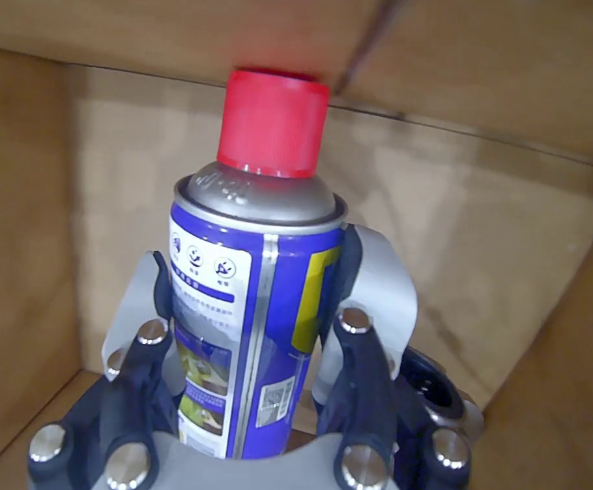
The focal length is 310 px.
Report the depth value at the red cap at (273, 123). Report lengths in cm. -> 8.9 centimeters
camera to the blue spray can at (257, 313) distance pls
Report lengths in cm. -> 9.0 centimeters
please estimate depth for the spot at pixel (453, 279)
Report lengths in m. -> 0.177 meters
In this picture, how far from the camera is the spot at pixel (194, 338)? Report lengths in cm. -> 9.6 centimeters
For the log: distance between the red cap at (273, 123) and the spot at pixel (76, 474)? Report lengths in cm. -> 9.8 centimeters
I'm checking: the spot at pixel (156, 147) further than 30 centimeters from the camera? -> nope
